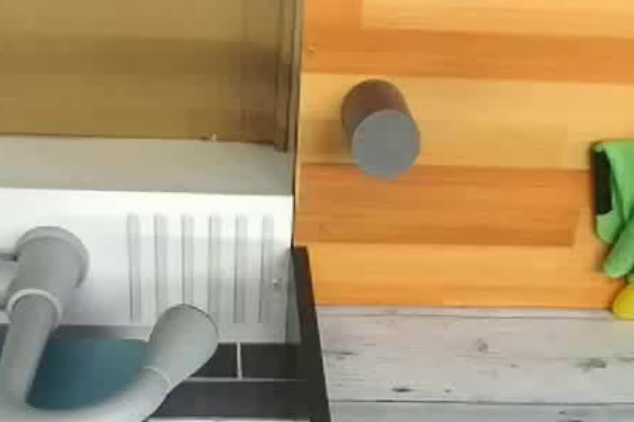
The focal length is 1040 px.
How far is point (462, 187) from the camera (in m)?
0.709
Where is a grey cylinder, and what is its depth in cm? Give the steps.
Location: (386, 141)
Edge pixels: (344, 144), (412, 115)
Span in the image = √((412 - 344)² + (144 - 115)²) = 74 px
Physical span ≈ 4.3 cm
Distance from the camera = focal length · physical span / span in the image = 1040 · 4.3 / 74 = 60.4 cm
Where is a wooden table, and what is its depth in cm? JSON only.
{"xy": [506, 202], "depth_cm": 71.7}
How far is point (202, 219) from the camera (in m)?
0.706
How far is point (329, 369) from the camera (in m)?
0.680
